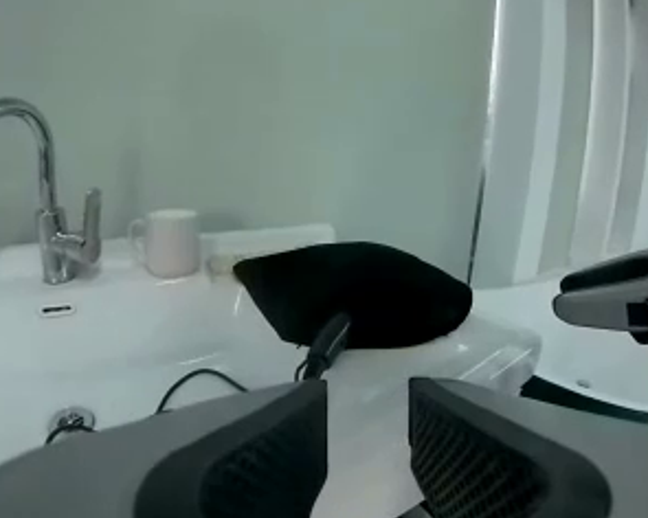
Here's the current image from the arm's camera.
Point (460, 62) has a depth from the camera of 975 millimeters.
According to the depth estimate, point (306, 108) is 777 millimeters from the camera.
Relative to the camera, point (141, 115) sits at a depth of 606 millimeters.
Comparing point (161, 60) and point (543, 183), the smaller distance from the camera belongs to point (161, 60).
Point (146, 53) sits 569 millimeters from the camera.
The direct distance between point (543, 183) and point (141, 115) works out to 1338 millimeters.
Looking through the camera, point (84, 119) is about 554 millimeters away.
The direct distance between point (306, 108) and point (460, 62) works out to 636 millimeters.
